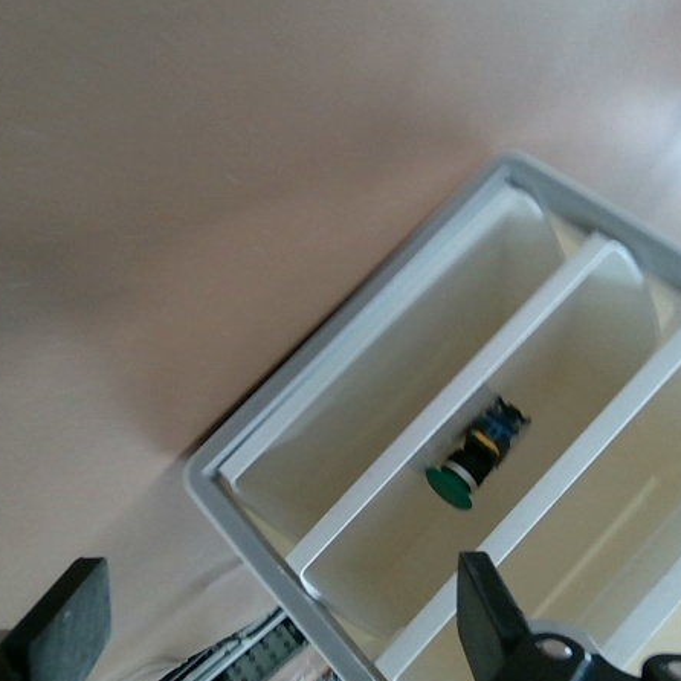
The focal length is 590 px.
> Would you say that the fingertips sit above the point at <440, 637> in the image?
Yes.
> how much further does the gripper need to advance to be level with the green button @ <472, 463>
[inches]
8.9 in more.
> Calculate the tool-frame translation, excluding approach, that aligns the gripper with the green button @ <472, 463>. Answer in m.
Go 0.109 m to the right and 0.037 m down.
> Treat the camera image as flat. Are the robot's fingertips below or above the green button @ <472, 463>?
The robot's fingertips appear below the green button @ <472, 463> in the camera image.
